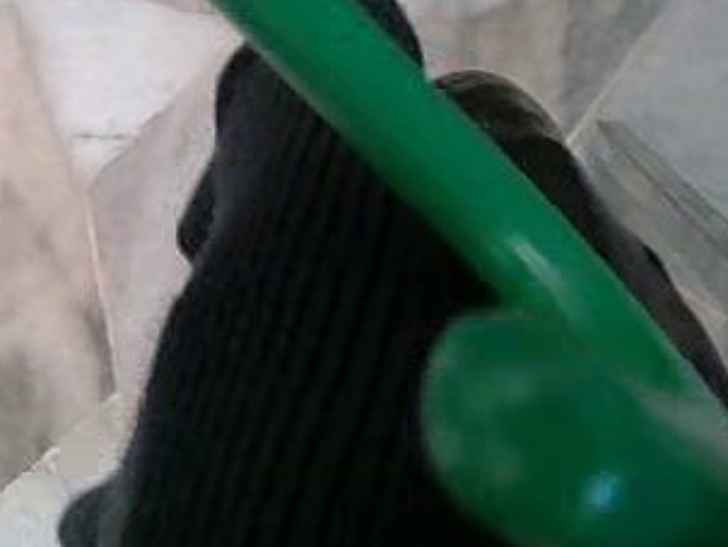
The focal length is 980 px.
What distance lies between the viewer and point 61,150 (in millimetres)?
741

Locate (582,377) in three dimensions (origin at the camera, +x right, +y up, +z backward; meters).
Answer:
(0.017, -0.008, -0.080)

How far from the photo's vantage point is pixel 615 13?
2.560 feet

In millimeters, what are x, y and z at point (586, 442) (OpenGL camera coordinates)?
(16, -12, -77)

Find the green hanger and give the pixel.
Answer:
(396, 107)

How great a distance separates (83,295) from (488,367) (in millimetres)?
668

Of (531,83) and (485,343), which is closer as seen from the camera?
(485,343)

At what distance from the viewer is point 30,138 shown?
743 mm

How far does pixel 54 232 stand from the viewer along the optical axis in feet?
2.374

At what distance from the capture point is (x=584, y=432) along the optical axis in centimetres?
7.7

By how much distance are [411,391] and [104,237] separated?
0.675m

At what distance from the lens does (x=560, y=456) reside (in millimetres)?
76

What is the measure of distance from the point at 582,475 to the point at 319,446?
0.019 metres

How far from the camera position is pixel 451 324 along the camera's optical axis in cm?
8.5

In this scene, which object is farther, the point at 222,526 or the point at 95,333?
the point at 95,333

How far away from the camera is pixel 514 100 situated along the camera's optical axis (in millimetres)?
129

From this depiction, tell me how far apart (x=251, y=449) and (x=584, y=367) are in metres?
0.027

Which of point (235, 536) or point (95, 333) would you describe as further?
point (95, 333)
